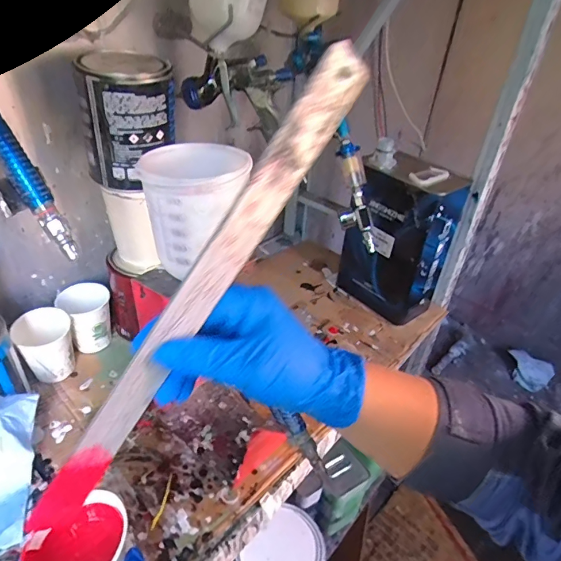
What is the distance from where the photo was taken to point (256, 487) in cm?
51.1

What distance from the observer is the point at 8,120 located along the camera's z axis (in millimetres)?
507

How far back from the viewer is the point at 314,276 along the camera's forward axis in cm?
89.4

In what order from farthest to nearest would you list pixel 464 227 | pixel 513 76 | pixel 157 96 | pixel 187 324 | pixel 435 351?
pixel 435 351 > pixel 464 227 > pixel 513 76 > pixel 157 96 > pixel 187 324

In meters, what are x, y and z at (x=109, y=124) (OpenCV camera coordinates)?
(-0.187, -0.170, 0.472)

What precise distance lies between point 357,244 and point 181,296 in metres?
0.56

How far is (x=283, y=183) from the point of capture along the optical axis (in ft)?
0.83

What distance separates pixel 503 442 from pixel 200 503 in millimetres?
332

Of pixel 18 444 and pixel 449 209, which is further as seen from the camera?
pixel 449 209

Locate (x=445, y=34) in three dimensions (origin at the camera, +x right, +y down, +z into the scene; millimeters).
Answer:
(560, -837, 1470)

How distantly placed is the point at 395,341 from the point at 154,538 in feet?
1.55

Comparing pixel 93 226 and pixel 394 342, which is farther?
pixel 394 342

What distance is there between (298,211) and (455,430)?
2.531ft

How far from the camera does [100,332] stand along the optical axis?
2.070 ft

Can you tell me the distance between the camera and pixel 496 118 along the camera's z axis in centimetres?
67.8

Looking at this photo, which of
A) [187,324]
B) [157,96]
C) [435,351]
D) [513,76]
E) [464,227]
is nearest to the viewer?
[187,324]

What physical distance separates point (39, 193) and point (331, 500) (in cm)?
85.3

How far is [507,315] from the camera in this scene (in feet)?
4.90

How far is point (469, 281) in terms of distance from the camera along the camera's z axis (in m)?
1.55

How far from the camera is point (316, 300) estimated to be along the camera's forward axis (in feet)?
2.71

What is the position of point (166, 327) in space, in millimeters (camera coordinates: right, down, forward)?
(-68, 29, 260)

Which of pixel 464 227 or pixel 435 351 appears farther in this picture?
pixel 435 351

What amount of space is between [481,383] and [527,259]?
430mm
